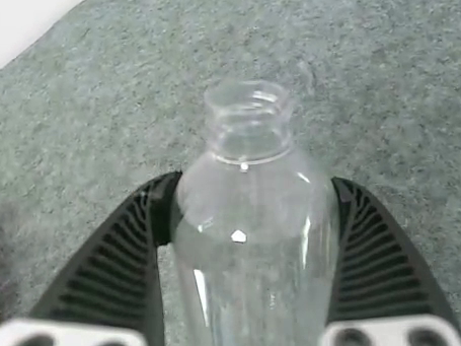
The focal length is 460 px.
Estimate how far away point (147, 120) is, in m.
0.35
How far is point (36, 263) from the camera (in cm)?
31.4
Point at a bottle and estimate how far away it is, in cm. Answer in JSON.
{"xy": [255, 216], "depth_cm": 11.5}
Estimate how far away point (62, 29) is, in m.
0.45
